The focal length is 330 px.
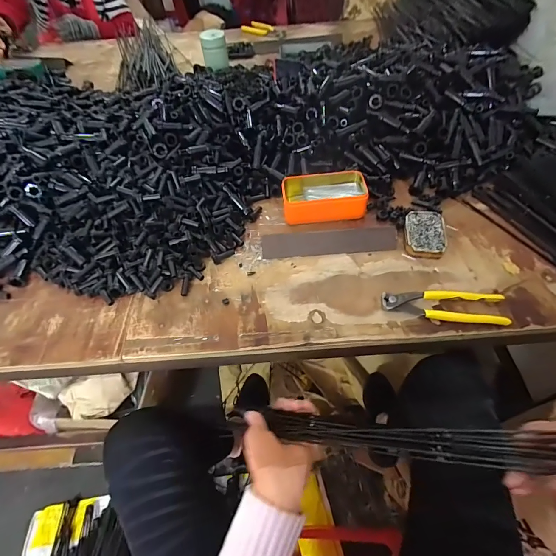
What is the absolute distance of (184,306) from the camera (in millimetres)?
506

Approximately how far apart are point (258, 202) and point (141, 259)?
0.760 feet

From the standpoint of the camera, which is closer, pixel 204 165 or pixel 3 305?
pixel 3 305

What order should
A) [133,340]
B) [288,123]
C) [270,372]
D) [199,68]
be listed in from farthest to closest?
1. [270,372]
2. [199,68]
3. [288,123]
4. [133,340]

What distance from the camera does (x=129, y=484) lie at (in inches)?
17.52

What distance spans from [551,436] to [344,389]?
0.803m

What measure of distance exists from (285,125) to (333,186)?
0.172 metres

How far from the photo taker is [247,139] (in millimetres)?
655

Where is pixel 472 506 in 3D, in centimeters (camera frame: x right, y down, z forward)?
(22.5, 26.4, 38.6)

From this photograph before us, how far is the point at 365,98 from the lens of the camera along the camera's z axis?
0.633m

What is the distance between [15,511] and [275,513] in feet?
3.622

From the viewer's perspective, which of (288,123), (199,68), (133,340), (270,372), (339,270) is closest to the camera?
(133,340)

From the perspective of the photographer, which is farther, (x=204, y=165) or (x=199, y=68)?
(x=199, y=68)

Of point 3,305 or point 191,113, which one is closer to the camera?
point 3,305

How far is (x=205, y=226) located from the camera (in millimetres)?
564

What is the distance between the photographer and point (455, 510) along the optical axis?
390 mm

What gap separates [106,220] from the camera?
1.810 feet

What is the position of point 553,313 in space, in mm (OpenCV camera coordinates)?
(377, 48, 457)

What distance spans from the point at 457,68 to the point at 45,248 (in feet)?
2.684

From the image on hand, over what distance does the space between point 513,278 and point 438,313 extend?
13.8 cm

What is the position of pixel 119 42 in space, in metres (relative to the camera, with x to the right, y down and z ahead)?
(-0.507, -0.753, 1.067)

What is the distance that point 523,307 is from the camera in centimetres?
46.4

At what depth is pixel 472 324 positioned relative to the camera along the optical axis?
1.506 ft
